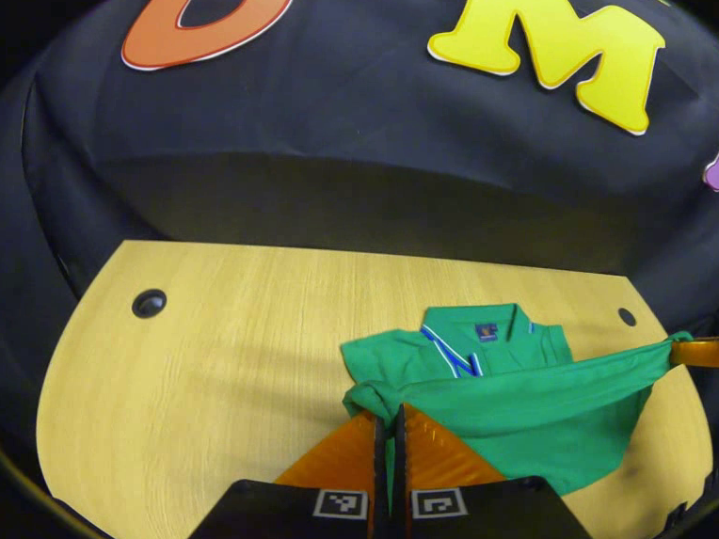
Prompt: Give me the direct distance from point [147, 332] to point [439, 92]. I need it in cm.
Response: 45.3 centimeters

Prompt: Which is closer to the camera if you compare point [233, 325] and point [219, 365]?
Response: Point [219, 365]

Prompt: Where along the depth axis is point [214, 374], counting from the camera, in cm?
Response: 27.3 centimeters

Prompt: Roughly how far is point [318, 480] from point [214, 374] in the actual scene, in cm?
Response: 25.3 centimeters

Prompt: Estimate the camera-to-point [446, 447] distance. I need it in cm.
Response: 8.7 centimeters

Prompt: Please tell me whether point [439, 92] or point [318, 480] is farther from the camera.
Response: Point [439, 92]

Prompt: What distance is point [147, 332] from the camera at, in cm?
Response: 29.7 centimeters

